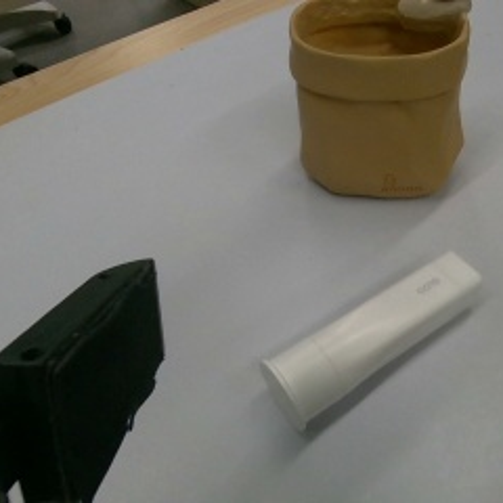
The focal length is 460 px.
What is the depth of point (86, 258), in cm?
21.7
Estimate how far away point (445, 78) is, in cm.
18.3
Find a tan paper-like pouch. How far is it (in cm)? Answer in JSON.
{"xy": [380, 99], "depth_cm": 18.6}
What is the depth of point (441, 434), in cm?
15.9
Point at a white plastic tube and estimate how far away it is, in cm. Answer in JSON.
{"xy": [369, 334], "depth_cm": 16.2}
